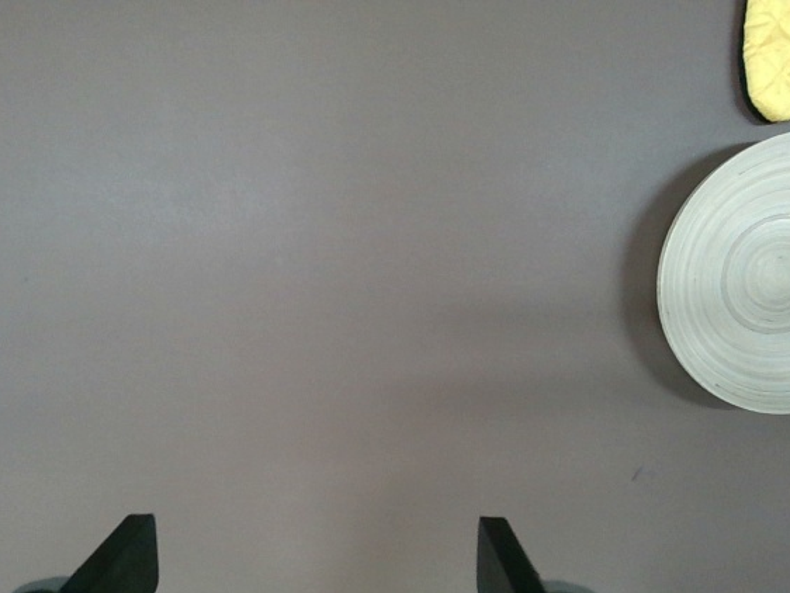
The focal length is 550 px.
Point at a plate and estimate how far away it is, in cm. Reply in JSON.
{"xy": [727, 280], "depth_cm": 59.4}
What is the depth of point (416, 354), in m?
0.631
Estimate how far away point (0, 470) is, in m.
0.659
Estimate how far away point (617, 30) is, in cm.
56.9
